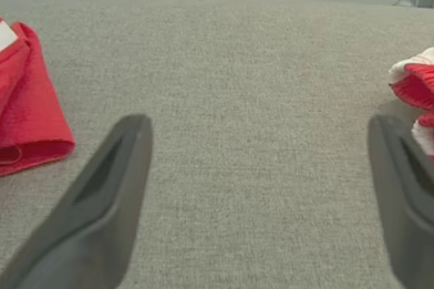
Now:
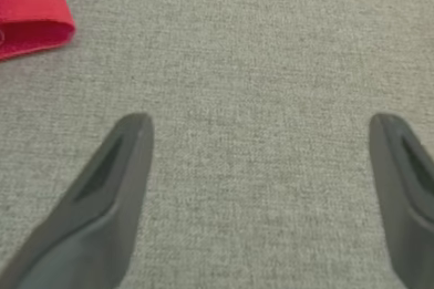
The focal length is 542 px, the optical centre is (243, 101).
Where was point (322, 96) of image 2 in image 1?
[263, 184]
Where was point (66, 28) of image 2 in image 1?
[68, 144]
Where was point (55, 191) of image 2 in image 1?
hidden
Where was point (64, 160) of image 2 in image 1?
hidden
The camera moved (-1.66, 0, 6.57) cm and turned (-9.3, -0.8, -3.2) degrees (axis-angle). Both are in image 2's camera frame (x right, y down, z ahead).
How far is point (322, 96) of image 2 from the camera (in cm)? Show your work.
Same point in image 1: (263, 184)
Lens distortion: small
With the camera's turn undone = (263, 184) rotated by (9.3, 0.8, 3.2) degrees = (268, 97)
Parallax in x = 268 - 322 = -54 px
Pixels from centre = 268 - 243 = 25 px
Depth = (focal length · move right - pixels from centre · move ahead) / parallax = (542 · (-1.66) - 25 · 6.57) / (-54) = (-899.72 - 164.25) / (-54) = -1063.97 / (-54) = 19.7 cm
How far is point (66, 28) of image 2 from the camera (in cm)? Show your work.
Same point in image 1: (68, 144)
Lens distortion: small
With the camera's turn undone = (68, 144) rotated by (9.3, 0.8, 3.2) degrees = (76, 46)
Parallax in y = 46 - 28 = 18 px
Pixels from centre = 46 - 101 = -55 px
Depth = (focal length · move down - pixels from centre · move ahead) / parallax = (542 · 0 - (-55) · 6.57) / 18 = (0 - (-361.35)) / 18 = 361.35 / 18 = 20.1 cm
